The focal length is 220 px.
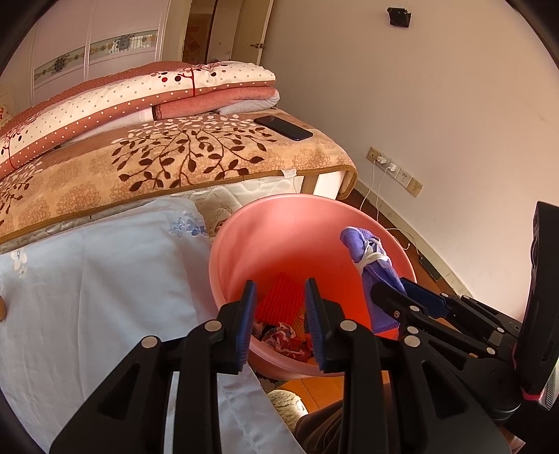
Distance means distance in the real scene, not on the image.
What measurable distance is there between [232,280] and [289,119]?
0.523 metres

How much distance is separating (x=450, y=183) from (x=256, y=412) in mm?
1207

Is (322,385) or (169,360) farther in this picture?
(322,385)

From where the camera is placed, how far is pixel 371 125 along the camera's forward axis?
3.799 ft

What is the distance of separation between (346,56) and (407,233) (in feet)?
4.167

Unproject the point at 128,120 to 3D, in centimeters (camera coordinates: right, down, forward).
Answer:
(-40.2, -29.0, 40.6)

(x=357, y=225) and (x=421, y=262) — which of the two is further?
(x=421, y=262)

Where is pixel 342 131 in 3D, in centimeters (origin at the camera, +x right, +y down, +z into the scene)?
(44.4, -70.2, 136.9)

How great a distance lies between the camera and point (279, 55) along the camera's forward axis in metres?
1.658

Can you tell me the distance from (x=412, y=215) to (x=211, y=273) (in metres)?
1.232

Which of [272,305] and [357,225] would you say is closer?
[357,225]

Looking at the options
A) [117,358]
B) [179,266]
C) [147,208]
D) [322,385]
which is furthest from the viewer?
[322,385]

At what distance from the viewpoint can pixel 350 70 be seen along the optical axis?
3.672ft

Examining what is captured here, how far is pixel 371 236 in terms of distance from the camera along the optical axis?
19.5 cm

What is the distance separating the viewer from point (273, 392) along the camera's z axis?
0.452 metres

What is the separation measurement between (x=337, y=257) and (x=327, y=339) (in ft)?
0.818

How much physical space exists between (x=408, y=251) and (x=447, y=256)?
0.247 metres

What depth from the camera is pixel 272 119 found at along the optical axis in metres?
0.533

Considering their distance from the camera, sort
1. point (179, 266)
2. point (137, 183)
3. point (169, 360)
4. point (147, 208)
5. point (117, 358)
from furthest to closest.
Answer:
1. point (137, 183)
2. point (147, 208)
3. point (179, 266)
4. point (117, 358)
5. point (169, 360)

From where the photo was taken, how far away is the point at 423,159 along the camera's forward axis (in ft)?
3.076

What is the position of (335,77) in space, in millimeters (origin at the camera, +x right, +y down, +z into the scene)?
(403, -1114, 1244)

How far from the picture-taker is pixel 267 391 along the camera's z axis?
0.287 meters

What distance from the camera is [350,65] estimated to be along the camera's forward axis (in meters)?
1.097
